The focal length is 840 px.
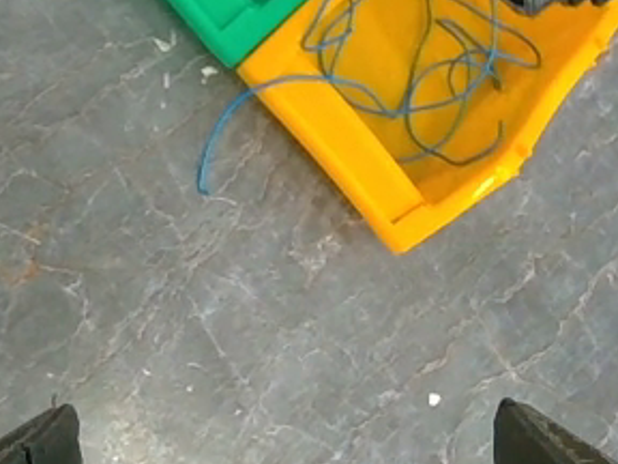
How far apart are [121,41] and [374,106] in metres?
0.138

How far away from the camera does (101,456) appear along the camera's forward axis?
1.158ft

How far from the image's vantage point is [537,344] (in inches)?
18.99

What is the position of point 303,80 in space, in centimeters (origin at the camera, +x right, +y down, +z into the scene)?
(-0.3, -6.8, 39.3)

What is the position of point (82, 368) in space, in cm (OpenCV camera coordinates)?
(-9.8, 5.9, 35.9)

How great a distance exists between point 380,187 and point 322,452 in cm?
13.1

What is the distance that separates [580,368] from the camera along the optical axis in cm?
49.4

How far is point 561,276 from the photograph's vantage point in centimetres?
50.3

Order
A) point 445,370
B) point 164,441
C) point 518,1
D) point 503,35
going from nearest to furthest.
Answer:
point 518,1 → point 164,441 → point 445,370 → point 503,35

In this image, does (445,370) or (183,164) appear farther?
(445,370)

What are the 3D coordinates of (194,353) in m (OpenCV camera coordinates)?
(-0.053, 0.056, 0.384)

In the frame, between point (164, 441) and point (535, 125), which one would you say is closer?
point (164, 441)

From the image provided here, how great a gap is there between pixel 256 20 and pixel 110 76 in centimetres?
7.3

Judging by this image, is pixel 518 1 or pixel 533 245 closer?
pixel 518 1

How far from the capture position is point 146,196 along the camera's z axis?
0.391 m

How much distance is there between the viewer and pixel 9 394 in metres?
0.342

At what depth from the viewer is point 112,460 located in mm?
355

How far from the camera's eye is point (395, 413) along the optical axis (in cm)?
42.7

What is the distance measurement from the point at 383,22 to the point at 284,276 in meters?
0.158

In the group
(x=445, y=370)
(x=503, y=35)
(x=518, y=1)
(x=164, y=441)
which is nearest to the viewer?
(x=518, y=1)

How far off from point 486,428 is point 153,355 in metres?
0.190

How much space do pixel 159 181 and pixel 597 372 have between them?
28.5 cm

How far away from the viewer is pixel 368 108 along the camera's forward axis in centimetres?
45.6
